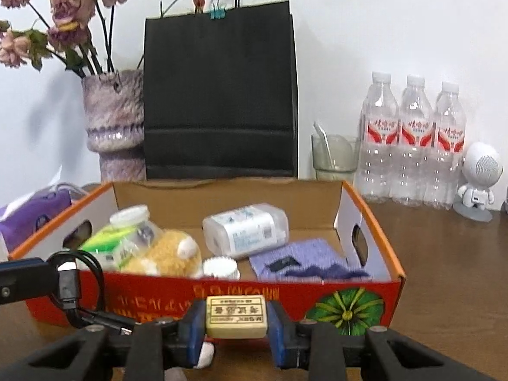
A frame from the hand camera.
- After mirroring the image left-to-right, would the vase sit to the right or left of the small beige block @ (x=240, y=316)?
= right
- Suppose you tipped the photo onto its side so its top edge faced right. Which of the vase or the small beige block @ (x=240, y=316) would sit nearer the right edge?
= the vase
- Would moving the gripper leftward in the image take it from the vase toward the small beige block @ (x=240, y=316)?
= no
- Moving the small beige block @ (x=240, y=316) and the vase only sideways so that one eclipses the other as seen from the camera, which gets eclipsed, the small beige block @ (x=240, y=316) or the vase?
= the vase
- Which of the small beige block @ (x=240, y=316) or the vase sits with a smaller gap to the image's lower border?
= the small beige block
